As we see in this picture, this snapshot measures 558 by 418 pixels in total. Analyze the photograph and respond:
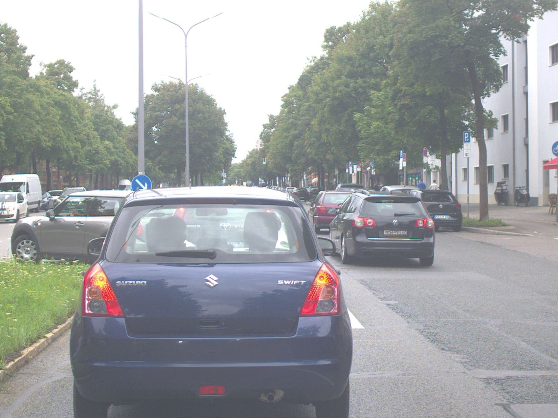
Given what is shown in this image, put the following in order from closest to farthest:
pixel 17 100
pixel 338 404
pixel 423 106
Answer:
1. pixel 338 404
2. pixel 423 106
3. pixel 17 100

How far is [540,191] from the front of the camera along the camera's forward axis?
64.0 metres

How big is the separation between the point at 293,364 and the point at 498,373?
146 inches

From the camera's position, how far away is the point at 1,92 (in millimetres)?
63799

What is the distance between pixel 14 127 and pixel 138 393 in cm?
7393

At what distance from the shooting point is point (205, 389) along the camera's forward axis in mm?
6676

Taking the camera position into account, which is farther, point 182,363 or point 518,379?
point 518,379

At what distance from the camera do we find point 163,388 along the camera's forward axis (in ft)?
21.8

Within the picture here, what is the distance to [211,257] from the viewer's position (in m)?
7.15

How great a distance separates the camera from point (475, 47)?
39.7m

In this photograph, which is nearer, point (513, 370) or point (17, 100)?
point (513, 370)

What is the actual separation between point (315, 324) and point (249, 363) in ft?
1.57

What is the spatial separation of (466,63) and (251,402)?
35028mm

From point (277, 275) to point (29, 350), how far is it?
393 cm

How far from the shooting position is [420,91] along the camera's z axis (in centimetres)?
4708

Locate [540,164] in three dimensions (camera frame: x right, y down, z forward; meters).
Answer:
(14.64, -2.49, 67.34)

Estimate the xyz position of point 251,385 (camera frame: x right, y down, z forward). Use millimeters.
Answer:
(-155, 985, 6695)

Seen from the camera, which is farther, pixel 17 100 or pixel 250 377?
pixel 17 100

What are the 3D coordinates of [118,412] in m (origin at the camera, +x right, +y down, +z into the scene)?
(-0.91, 1.15, 6.76)

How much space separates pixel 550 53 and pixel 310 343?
58.5 m

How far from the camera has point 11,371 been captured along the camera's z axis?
914 centimetres

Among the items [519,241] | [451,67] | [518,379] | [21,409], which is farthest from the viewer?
[451,67]

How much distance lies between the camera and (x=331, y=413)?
23.1ft
